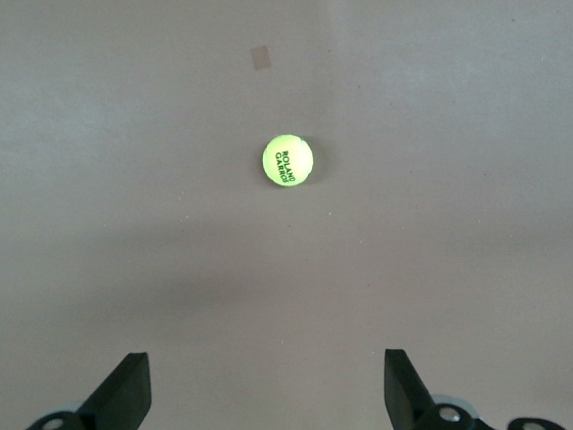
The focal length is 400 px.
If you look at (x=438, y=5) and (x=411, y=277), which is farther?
(x=411, y=277)

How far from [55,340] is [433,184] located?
0.635 meters

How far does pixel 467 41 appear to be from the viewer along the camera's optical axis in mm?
525

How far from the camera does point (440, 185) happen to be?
1.860ft

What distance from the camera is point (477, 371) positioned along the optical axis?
2.051ft

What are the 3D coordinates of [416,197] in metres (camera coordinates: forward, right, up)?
(0.572, 0.190, 0.026)

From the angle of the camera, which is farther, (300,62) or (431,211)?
(431,211)

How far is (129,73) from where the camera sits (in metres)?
0.551

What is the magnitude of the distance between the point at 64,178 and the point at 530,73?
67.8 centimetres

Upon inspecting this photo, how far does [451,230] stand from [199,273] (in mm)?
384

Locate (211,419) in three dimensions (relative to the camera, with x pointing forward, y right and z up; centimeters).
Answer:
(66.0, -12.4, -33.8)

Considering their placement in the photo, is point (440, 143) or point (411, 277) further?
point (411, 277)

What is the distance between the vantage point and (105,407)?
0.117 m

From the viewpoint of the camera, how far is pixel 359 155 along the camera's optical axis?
1.847 ft

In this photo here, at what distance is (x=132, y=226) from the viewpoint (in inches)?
23.49

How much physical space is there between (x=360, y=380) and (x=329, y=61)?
0.489 meters

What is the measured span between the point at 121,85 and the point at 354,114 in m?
0.329

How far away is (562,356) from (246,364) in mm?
501

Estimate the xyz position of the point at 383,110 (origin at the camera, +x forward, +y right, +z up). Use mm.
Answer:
(549, 135, 147)

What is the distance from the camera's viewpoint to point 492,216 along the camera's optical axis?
0.573m

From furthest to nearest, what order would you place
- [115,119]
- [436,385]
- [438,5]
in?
[436,385]
[115,119]
[438,5]

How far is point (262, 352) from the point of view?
24.87 inches

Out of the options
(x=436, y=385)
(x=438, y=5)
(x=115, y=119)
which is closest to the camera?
(x=438, y=5)
